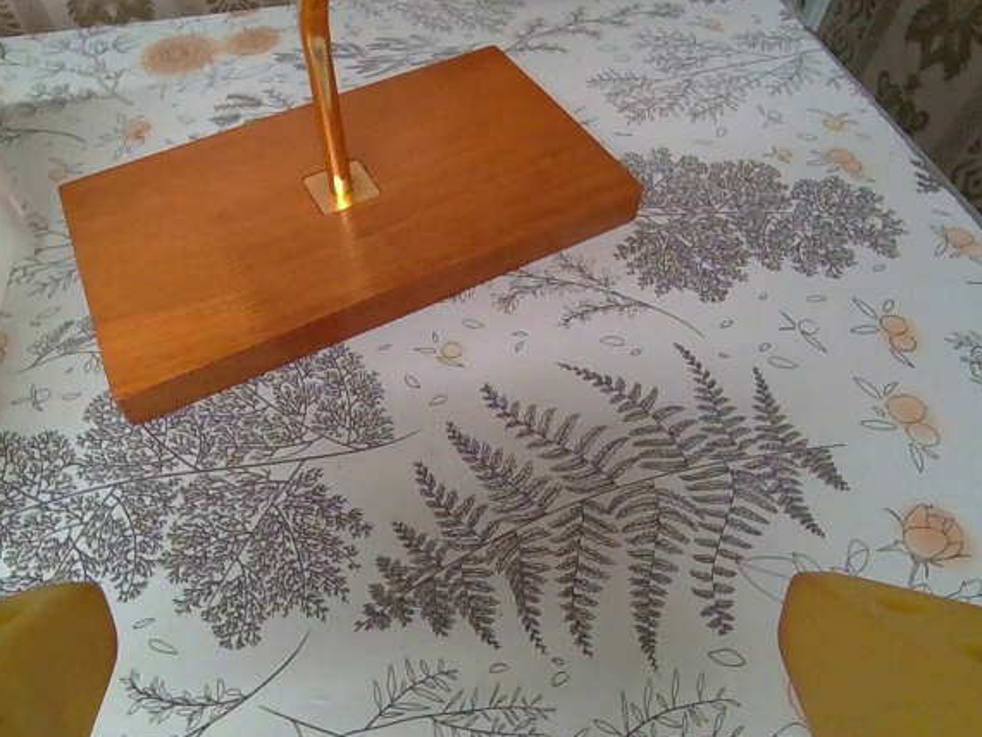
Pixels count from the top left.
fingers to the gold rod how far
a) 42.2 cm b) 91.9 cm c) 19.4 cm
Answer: c)
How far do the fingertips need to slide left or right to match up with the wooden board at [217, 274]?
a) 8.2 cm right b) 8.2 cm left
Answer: b)
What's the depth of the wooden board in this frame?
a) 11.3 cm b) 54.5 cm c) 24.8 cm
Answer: c)
